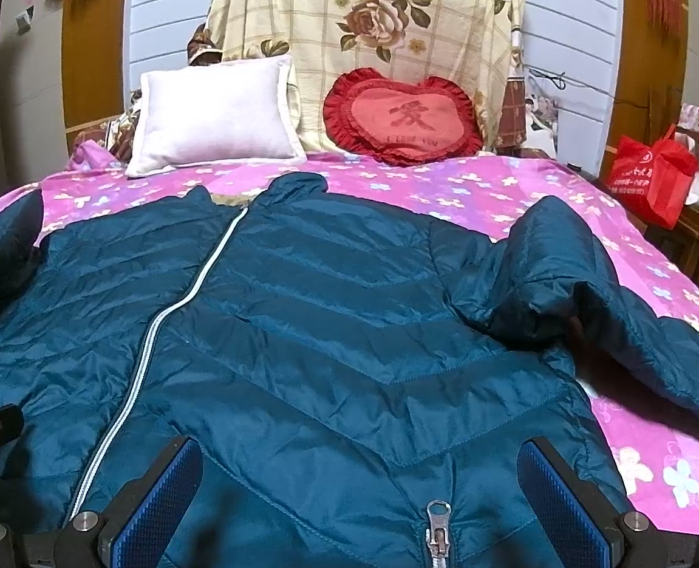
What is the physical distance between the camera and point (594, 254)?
259mm

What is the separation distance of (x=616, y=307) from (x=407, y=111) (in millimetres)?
929

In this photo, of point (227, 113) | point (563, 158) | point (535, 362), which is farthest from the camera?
point (563, 158)

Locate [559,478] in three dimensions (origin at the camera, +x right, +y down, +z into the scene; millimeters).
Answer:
(55, 49, 77)

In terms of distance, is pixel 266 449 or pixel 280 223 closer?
pixel 266 449

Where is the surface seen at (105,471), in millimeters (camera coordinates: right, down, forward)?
(-120, 86, 136)

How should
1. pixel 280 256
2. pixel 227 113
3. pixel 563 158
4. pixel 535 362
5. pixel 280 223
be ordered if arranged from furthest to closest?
pixel 563 158 → pixel 227 113 → pixel 280 223 → pixel 280 256 → pixel 535 362

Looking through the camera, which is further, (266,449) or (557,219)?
(557,219)

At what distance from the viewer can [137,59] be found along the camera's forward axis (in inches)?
40.28

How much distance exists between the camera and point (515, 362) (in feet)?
0.692

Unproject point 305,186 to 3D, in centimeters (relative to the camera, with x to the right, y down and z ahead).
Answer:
(-5.3, -12.0, 44.9)

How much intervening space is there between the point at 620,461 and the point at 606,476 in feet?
0.212

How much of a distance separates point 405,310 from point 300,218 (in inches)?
7.01

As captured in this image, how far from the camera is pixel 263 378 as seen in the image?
190 mm

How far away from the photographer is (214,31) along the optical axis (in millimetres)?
844

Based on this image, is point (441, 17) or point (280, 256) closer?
point (280, 256)

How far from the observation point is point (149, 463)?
5.52 inches

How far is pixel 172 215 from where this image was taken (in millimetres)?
393

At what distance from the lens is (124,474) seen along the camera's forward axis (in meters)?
0.134

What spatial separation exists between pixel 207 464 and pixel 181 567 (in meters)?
0.050

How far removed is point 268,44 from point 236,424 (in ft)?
3.503

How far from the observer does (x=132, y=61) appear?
1.023m

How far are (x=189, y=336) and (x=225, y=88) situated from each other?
0.821 metres
